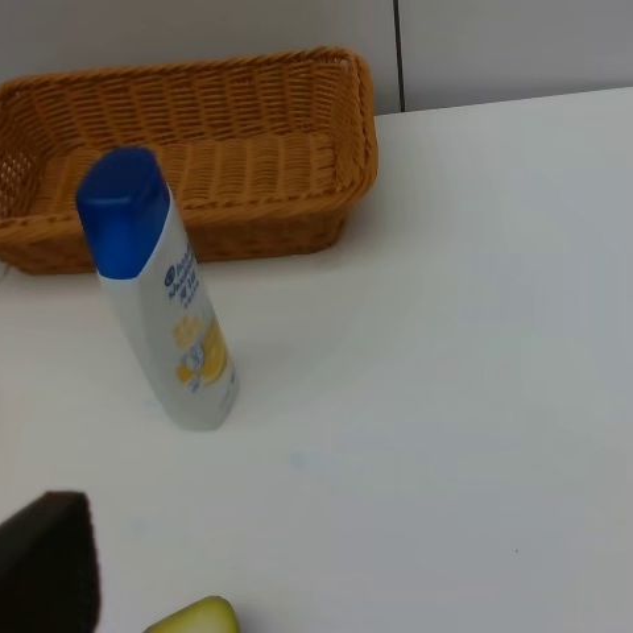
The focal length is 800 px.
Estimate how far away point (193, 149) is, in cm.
68.3
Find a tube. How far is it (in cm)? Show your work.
Location: (162, 305)
Endpoints: (113, 307), (198, 277)
Size in the image = √((198 − 113)² + (307 − 277)²) = 90 px
Physical size ≈ 4.5 cm
Distance = focal length × physical size ÷ size in the image = 800 × 4.5 ÷ 90 = 40.0 cm
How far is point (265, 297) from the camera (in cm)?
55.4
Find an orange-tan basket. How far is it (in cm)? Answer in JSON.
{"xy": [176, 147], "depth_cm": 68.7}
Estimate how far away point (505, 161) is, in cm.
64.3
